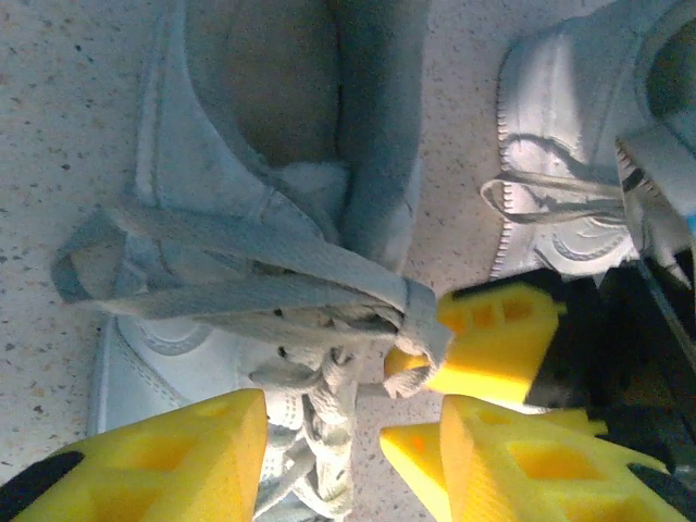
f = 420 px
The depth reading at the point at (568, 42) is 24 cm.
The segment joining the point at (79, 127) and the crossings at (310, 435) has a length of 14 cm.
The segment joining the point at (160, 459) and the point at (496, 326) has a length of 11 cm.
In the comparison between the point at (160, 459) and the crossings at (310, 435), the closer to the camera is the point at (160, 459).
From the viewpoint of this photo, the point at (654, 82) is 22 cm away.
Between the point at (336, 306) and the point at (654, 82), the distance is 22 cm.
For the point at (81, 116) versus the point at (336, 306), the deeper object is the point at (81, 116).
